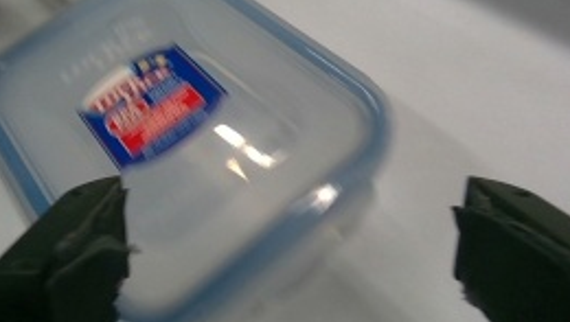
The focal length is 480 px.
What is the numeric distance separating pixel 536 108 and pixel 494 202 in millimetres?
107

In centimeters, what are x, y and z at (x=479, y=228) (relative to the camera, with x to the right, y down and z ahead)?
(3.5, 1.3, 9.0)

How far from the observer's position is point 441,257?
155 mm

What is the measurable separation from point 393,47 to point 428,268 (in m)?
0.10

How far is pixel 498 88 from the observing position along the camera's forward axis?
185 millimetres

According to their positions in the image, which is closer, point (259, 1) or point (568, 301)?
point (568, 301)

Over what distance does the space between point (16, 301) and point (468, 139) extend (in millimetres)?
156

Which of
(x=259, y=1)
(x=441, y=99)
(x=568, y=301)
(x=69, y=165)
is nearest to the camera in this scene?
(x=568, y=301)

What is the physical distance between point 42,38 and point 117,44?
0.03 meters

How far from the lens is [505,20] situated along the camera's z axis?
0.20 m

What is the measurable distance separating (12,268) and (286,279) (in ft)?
0.35

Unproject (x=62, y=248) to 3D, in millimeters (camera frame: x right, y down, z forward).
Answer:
(-32, 13, 67)

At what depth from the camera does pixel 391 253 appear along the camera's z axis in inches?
6.20

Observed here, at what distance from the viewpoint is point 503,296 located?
0.09 m

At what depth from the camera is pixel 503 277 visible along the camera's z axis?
8.4 cm

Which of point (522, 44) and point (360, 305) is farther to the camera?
point (522, 44)

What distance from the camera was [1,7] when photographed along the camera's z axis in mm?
258

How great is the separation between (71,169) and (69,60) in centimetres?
4.1

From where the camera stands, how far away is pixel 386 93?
0.19 meters

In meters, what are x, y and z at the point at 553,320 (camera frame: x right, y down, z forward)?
(0.040, 0.024, 0.073)

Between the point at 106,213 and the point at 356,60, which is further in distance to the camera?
the point at 356,60

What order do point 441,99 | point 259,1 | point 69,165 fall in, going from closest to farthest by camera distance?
1. point 69,165
2. point 441,99
3. point 259,1

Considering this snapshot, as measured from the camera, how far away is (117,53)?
149mm
